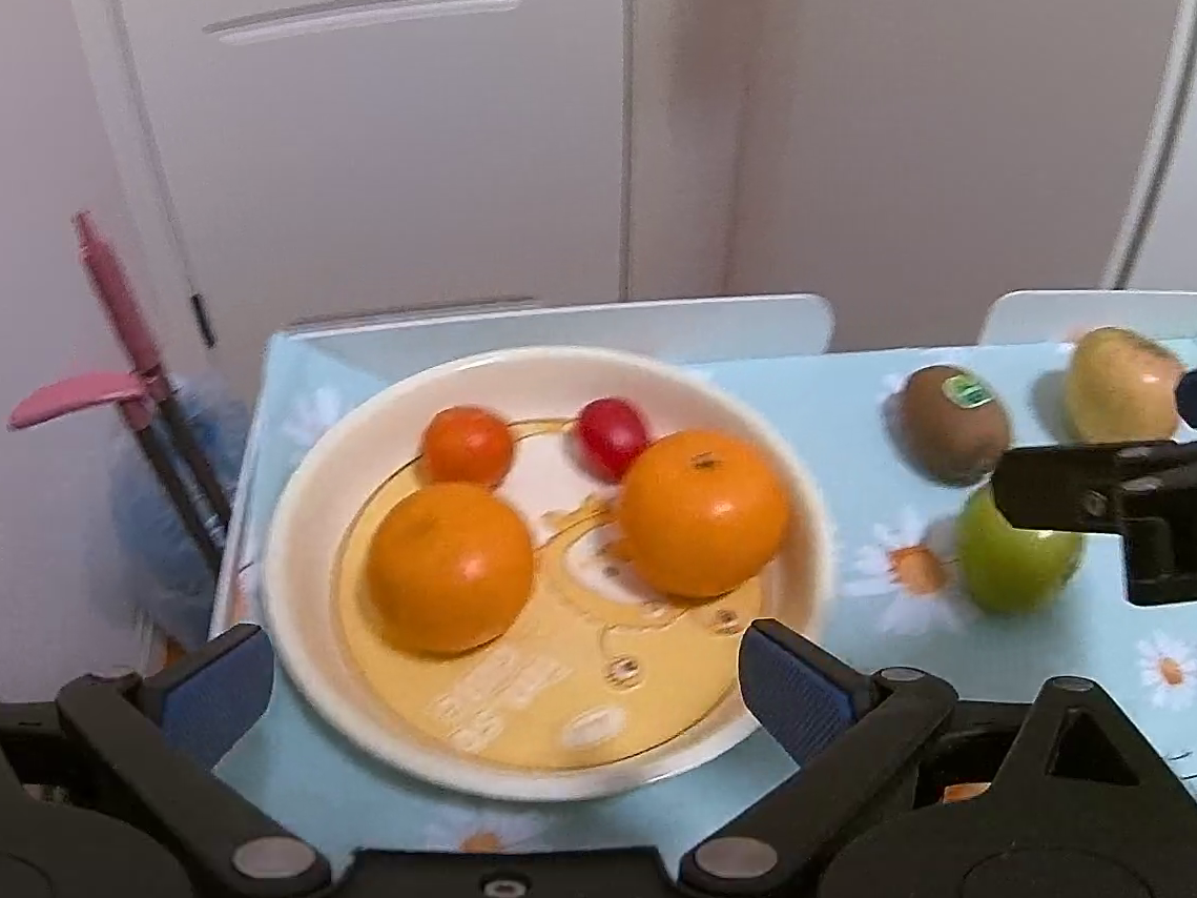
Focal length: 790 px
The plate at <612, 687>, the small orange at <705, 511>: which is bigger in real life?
plate
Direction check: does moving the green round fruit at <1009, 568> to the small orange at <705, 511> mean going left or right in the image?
left
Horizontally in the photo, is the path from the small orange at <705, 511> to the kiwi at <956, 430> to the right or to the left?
right
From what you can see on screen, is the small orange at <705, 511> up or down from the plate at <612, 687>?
up
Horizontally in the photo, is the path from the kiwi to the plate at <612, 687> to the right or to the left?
left
